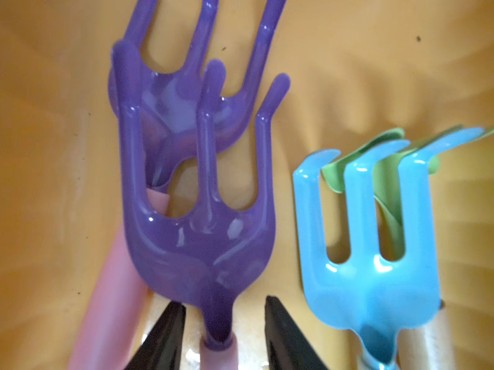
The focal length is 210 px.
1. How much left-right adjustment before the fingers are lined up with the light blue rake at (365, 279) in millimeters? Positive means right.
73
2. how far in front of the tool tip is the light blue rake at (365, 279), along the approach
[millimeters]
14
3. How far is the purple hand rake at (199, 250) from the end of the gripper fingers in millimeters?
32
